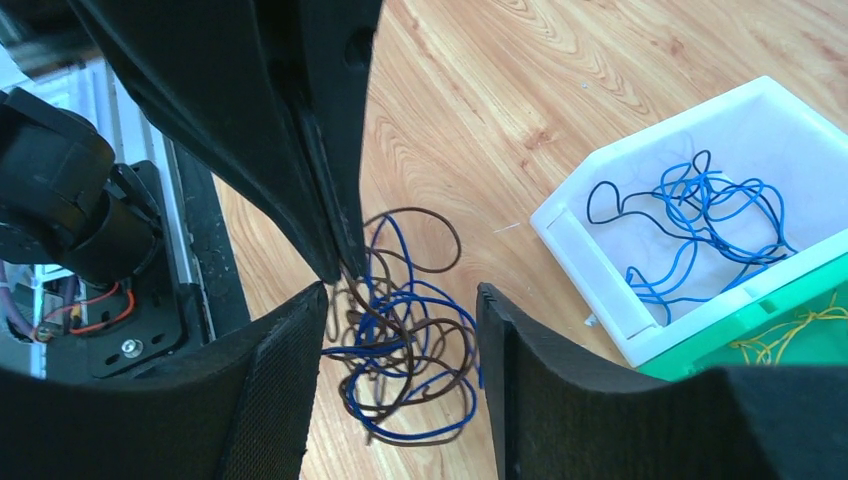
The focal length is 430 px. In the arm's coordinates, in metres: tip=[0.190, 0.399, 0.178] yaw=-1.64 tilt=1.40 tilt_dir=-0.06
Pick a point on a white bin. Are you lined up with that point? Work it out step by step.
White bin: at (772, 142)
Going straight down, the gripper lands at: (432, 391)
Gap right in the picture: about 0.241 m
Gap up in the picture: about 0.148 m
Picture right, in the arm's axes = (cos(yaw), sin(yaw)) = (cos(-1.64), sin(-1.64)) = (-0.069, -0.998)
Picture up, in the arm's axes = (-sin(yaw), cos(yaw)) = (0.998, -0.069)
Move = gap right * picture right + gap up * picture up = 0.241 * (-0.069, -0.998) + 0.148 * (0.998, -0.069) = (0.131, -0.251) m
Target = tip + move = (0.190, 0.399) + (0.131, -0.251) = (0.321, 0.148) m
Distance to move = sqrt(0.131^2 + (-0.251)^2) = 0.283 m
Lined up (within 0.02 m)? 0.283 >= 0.02, so no
